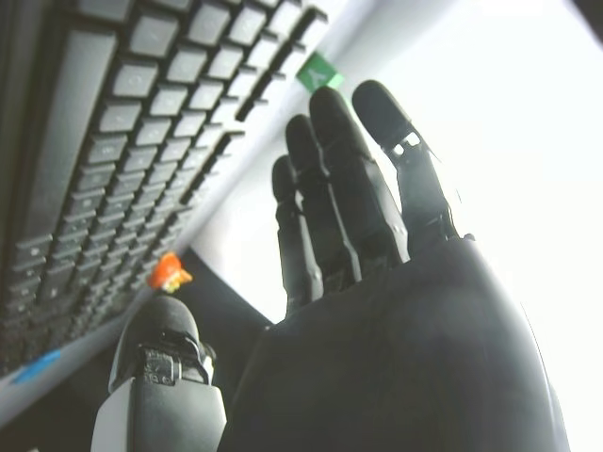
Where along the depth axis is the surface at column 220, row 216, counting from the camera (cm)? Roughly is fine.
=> 48cm
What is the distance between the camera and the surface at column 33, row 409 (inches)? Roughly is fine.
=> 22in
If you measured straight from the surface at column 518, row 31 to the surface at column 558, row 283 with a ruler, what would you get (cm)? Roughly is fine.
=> 30cm
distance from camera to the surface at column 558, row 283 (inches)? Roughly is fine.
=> 16in
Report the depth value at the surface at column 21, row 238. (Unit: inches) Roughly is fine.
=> 5in
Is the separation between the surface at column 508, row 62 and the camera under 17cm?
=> no
